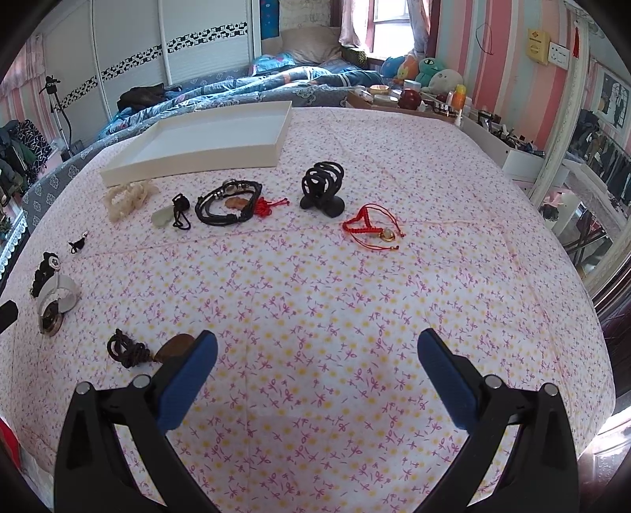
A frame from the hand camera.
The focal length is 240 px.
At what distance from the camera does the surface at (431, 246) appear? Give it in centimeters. 22.0
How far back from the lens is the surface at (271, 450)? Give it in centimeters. 11.2
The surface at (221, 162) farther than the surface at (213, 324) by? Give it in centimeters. 12.9
